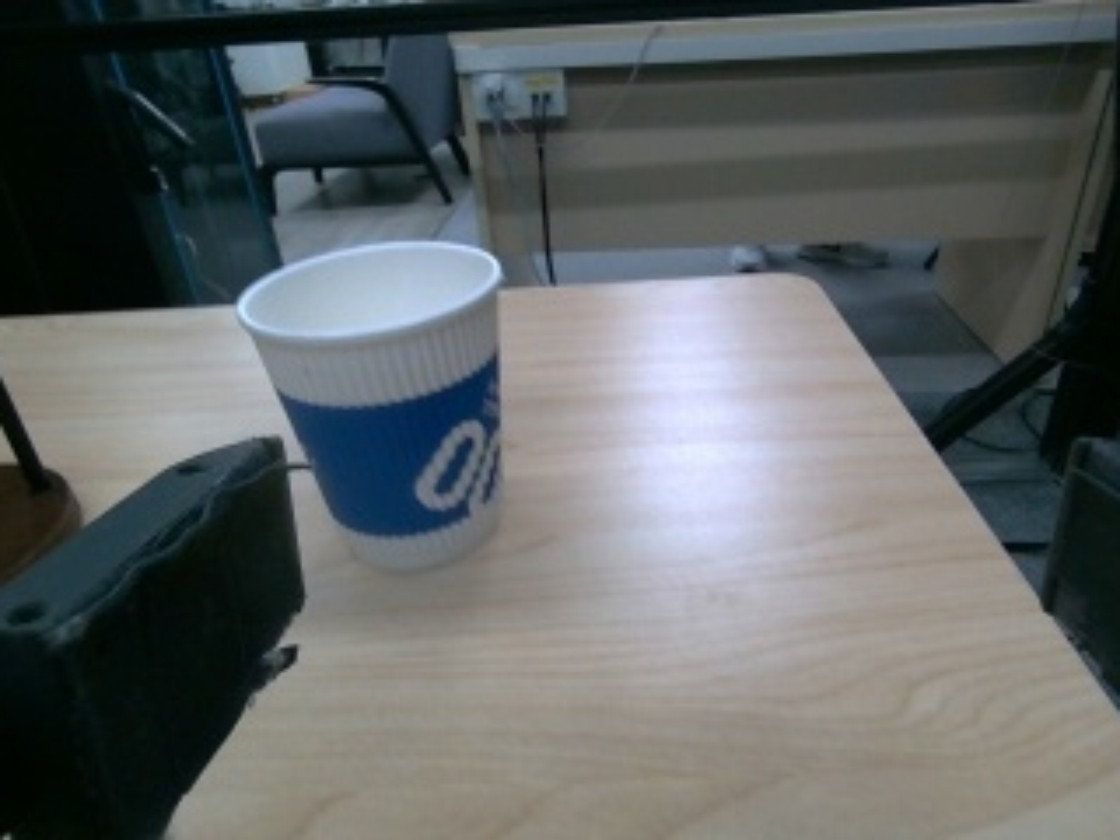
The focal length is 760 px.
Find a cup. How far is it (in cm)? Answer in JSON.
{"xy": [390, 397], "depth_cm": 21.5}
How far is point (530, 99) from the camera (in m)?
1.399
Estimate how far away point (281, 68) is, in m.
3.435
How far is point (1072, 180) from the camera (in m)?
1.477
